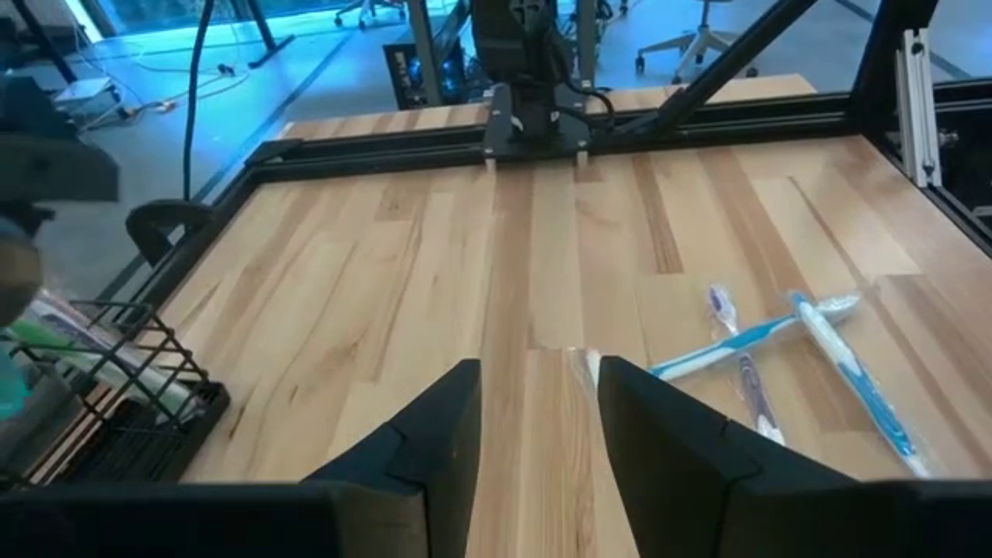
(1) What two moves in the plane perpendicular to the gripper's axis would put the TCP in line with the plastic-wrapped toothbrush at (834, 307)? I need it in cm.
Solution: Go 22.8cm to the right and 8.2cm down.
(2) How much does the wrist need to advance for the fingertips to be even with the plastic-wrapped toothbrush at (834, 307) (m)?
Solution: Close to 0.232m.
